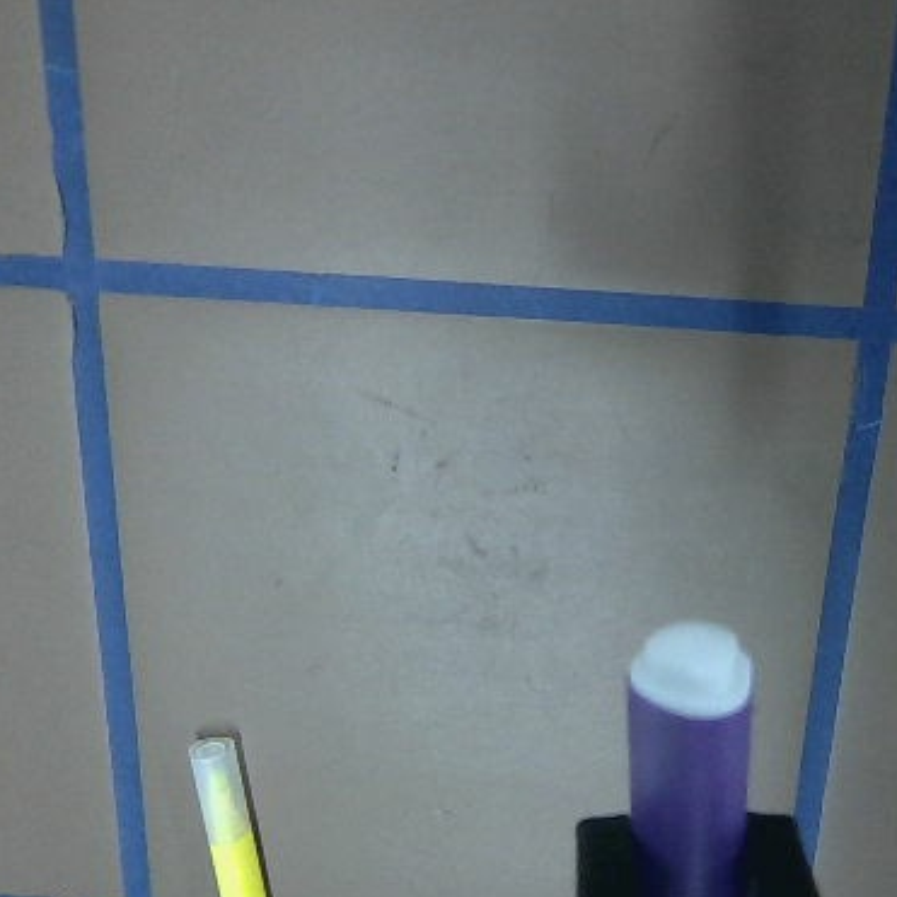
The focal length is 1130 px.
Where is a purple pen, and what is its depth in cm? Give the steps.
Pixel: (692, 673)
Endpoints: (637, 840), (743, 840)
Size in the image = 743 - 637 = 106 px
True size: about 1.4 cm
Distance from the camera = focal length * true size / size in the image = 1130 * 1.4 / 106 = 14.9 cm
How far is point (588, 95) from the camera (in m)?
0.321
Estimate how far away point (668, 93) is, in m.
0.321
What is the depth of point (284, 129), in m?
0.326
